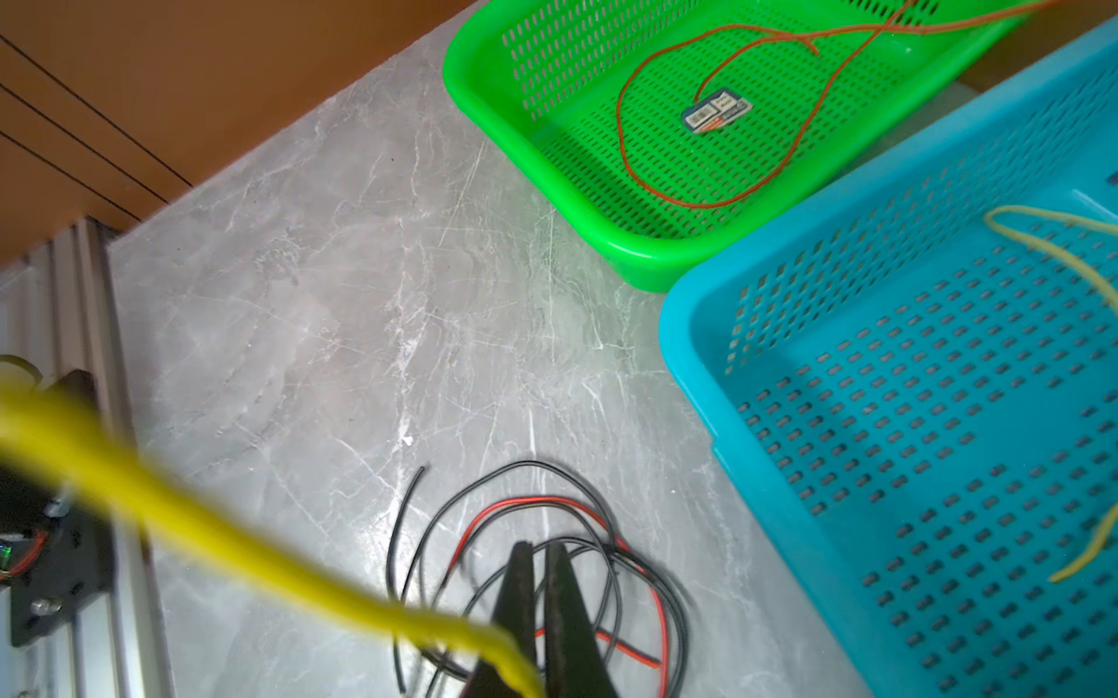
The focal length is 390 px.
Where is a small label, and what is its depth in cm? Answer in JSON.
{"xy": [724, 107], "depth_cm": 34.4}
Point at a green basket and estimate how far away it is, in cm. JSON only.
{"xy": [541, 61], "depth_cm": 33.8}
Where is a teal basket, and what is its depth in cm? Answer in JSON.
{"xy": [891, 357], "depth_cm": 24.8}
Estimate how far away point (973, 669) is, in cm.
18.7
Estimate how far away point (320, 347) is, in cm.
33.1
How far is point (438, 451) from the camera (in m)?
0.279
